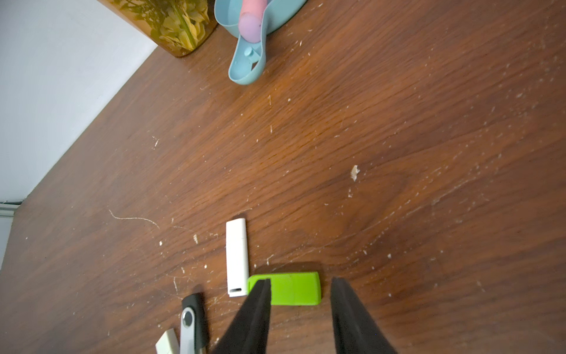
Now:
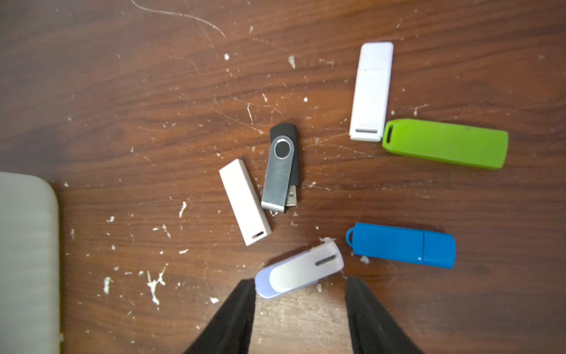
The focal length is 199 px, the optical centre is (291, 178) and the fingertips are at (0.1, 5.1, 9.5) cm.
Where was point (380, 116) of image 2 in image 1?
[243, 275]
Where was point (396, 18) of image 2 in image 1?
[245, 195]
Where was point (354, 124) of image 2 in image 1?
[229, 286]
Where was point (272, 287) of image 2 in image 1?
out of view
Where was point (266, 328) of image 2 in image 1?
out of view
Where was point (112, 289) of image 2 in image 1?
out of view
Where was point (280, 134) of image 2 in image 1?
[186, 306]
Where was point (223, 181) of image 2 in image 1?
[157, 353]
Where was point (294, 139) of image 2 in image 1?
[197, 306]
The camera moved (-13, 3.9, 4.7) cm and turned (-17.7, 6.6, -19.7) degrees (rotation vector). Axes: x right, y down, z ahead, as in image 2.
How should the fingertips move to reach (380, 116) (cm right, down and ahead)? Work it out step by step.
In image 1: (243, 275)
Lens distortion: small
Corrected for the turn = (243, 275) rotated by (17.7, -6.6, 19.7) degrees = (204, 186)
Shift in x = 204 − 380 = -176 px
Pixels from centre = 204 − 291 = -87 px
Depth = (focal length × move right − pixels from centre × move ahead) / shift = (199 × (-13) − (-87) × 4.7) / (-176) = (-2587 − (-408.9)) / (-176) = -2178.1 / (-176) = 12.4 cm
Right of the camera ≈ 5.5 cm
Down from the camera ≈ -3.6 cm
Offset = (right, down, depth) − fingertips = (5.5, -3.6, 12.4) − (0.1, 5.1, 9.5) = (5.4, -8.7, 2.9) cm
Between the fingers? no
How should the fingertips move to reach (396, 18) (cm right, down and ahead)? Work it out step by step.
In image 1: (245, 195)
Lens distortion: small
Corrected for the turn = (245, 195) rotated by (17.7, -6.6, 19.7) degrees = (226, 111)
Shift in x = 226 − 396 = -170 px
Pixels from centre = 226 − 291 = -65 px
Depth = (focal length × move right − pixels from centre × move ahead) / shift = (199 × (-13) − (-65) × 4.7) / (-170) = (-2587 − (-305.5)) / (-170) = -2281.5 / (-170) = 13.4 cm
Right of the camera ≈ 7.1 cm
Down from the camera ≈ -10.1 cm
Offset = (right, down, depth) − fingertips = (7.1, -10.1, 13.4) − (0.1, 5.1, 9.5) = (7.0, -15.2, 3.9) cm
Between the fingers? no
